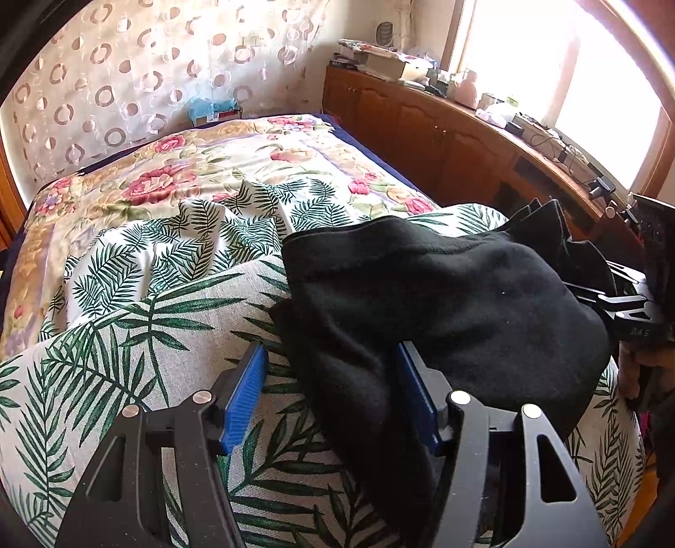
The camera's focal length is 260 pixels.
how far past the black garment at 443,295 is the wooden cabinet at 443,135, depth-wise
Round it. Estimated 91 centimeters.
So how far away from us is the surface at 269,233 in this picture? Round it. I'd say 48 centimeters.
closer to camera: the floral bedspread at 169,169 or the palm-leaf cushion at 127,358? It looks like the palm-leaf cushion is nearer.
